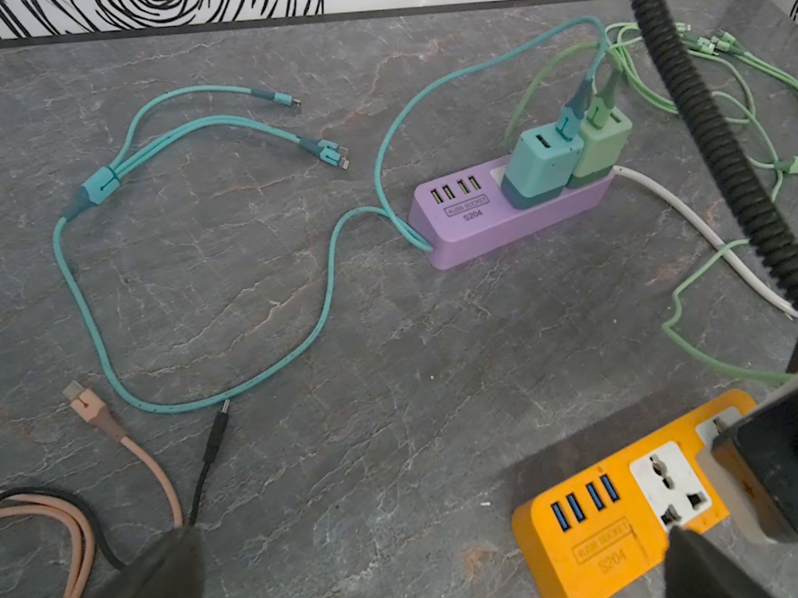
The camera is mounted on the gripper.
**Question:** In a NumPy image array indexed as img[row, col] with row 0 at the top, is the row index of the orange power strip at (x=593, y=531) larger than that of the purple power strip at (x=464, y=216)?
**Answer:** Yes

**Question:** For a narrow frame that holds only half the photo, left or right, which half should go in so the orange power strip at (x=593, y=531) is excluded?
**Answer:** Left

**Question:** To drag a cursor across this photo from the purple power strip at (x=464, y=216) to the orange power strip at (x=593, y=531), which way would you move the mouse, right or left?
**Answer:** Right

